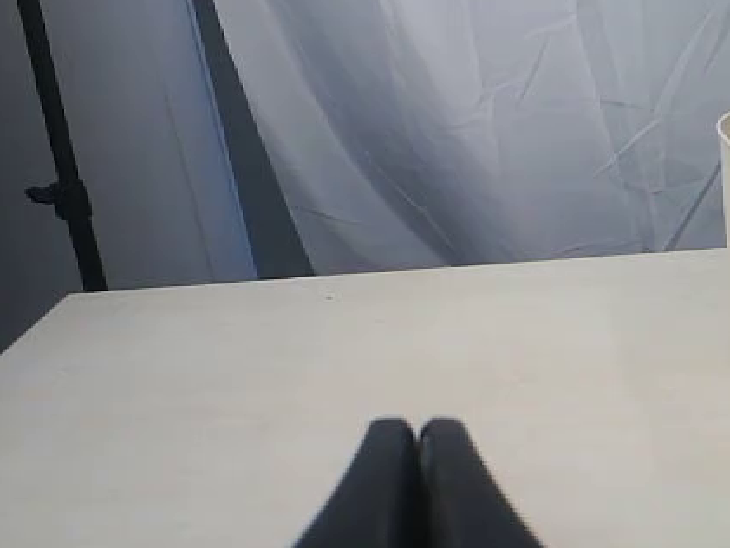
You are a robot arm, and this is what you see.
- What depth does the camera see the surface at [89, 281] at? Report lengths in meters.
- About 0.901 m from the camera.
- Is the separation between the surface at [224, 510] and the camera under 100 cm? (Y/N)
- Y
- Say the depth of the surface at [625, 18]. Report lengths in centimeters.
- About 80.9 cm.
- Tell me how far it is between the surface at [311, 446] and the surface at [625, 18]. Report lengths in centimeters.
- Best guess: 53.7 cm.
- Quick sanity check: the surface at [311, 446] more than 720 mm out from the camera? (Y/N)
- N
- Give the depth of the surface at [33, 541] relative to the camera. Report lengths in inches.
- Roughly 18.8 in.
